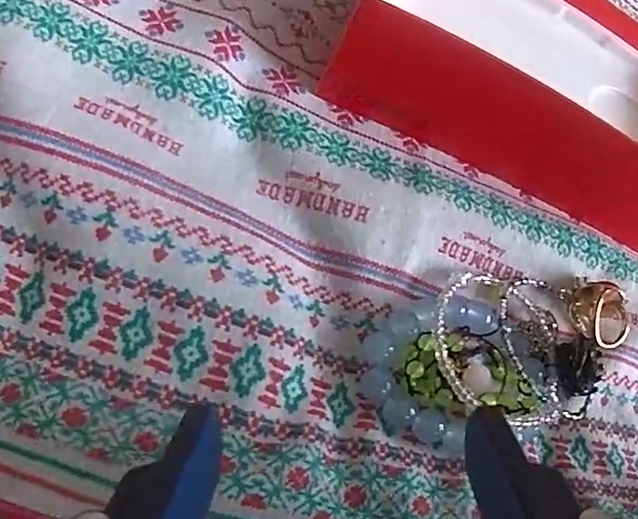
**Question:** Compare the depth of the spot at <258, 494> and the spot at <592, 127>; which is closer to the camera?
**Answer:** The spot at <258, 494>.

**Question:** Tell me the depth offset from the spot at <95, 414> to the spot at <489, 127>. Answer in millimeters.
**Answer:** About 61mm.

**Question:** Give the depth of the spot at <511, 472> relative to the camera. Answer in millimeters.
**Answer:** About 92mm.

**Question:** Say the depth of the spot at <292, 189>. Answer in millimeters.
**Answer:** About 198mm.

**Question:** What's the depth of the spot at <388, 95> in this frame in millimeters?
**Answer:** About 205mm.

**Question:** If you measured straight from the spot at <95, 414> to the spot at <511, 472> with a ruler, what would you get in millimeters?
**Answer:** About 112mm.

